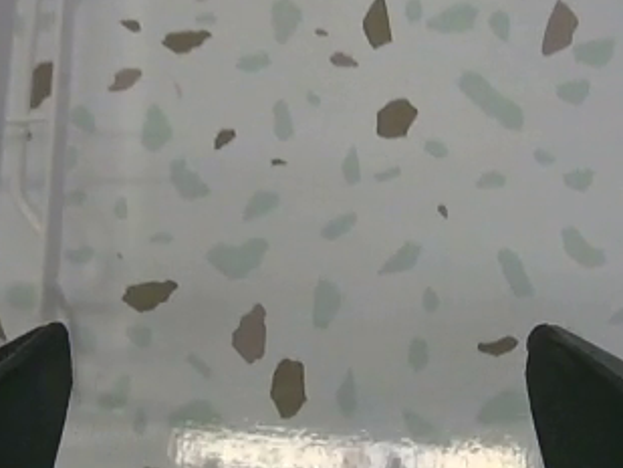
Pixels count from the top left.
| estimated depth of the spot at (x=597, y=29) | 32.7 cm |
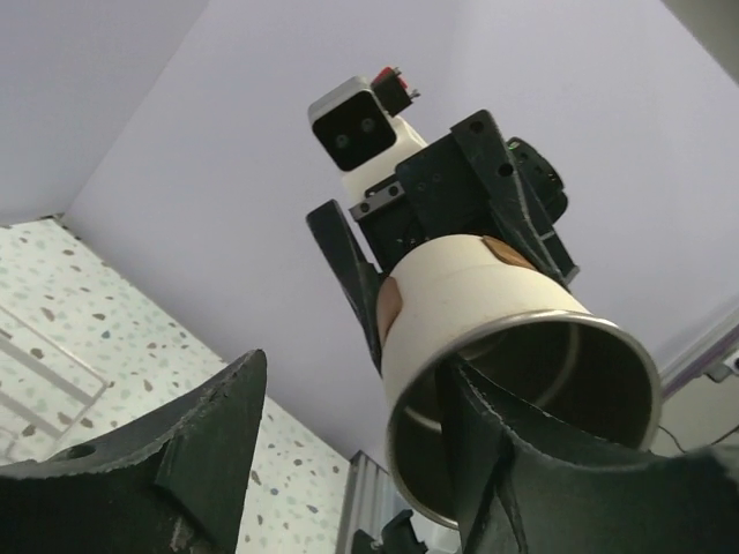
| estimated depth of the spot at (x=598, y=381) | 14.2 cm |
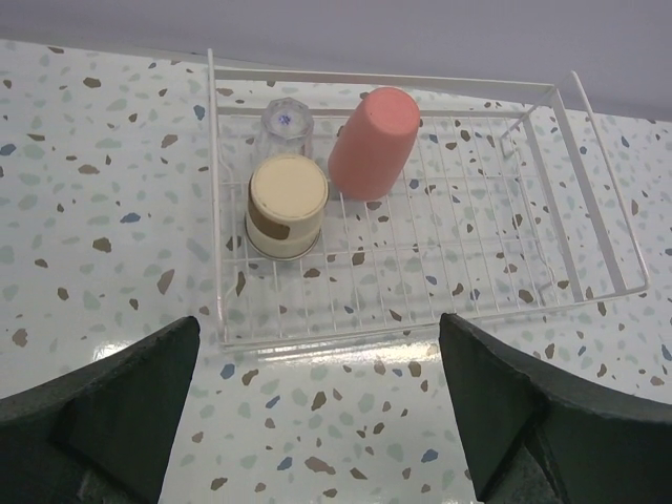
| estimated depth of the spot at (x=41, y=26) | 47.7 cm |
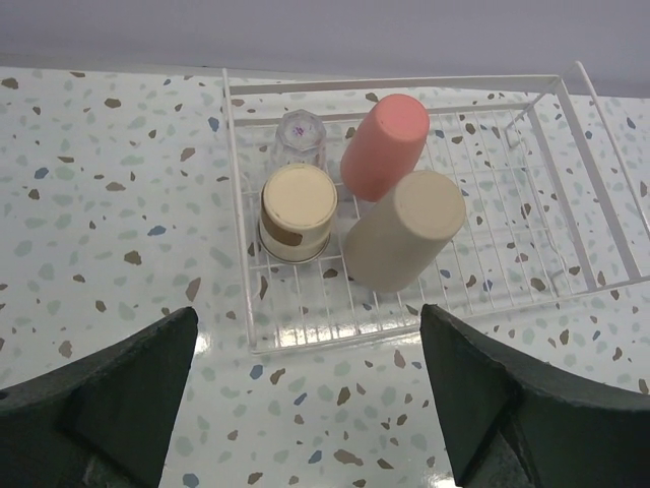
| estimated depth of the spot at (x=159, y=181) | 46.0 cm |
